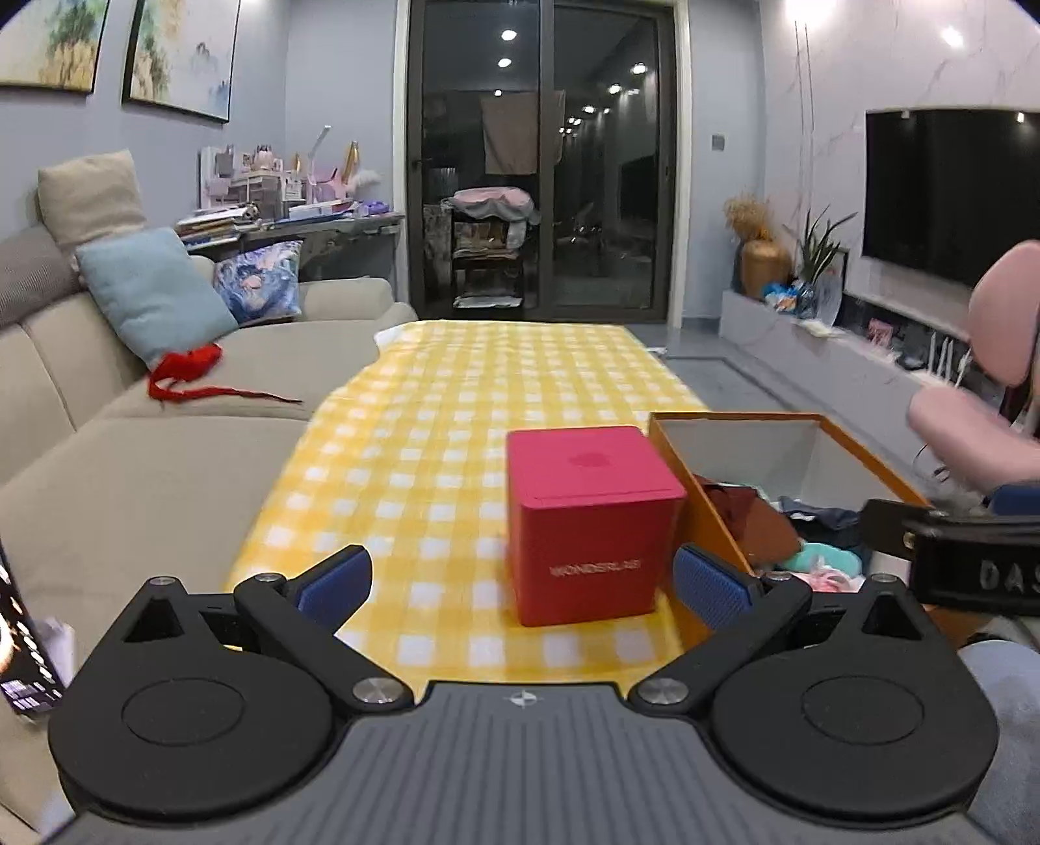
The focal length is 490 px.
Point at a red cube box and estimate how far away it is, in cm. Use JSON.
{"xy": [588, 520], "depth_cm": 32.0}
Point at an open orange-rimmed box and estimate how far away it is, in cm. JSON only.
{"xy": [806, 455], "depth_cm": 48.2}
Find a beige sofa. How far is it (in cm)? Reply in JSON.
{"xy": [130, 468], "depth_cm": 54.4}
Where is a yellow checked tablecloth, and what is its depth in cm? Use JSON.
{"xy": [416, 455], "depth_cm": 61.2}
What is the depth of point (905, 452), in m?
1.369
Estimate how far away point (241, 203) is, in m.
1.631
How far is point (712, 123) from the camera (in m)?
2.437
